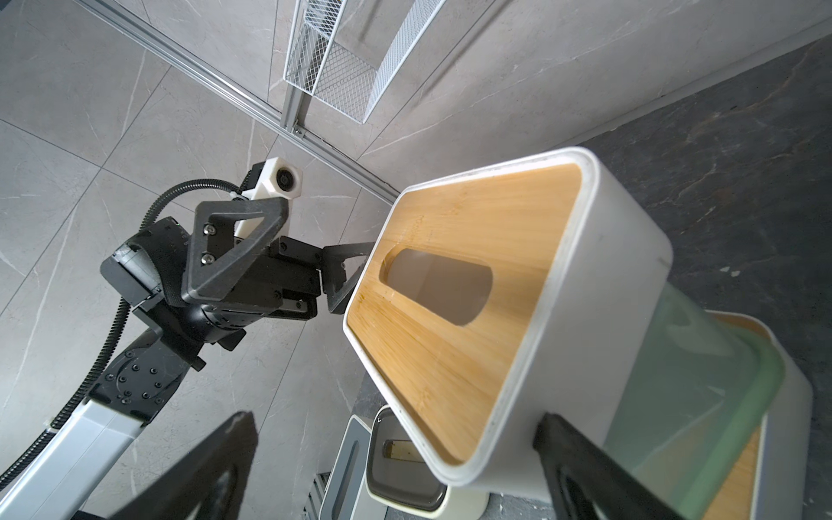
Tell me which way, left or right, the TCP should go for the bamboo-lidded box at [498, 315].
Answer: right
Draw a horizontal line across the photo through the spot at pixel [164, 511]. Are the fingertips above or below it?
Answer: above
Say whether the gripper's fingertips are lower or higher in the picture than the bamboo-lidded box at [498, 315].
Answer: lower
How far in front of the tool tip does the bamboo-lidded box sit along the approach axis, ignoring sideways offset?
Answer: 1.0 inches
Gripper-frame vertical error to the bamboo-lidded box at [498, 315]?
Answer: up 0.9 inches
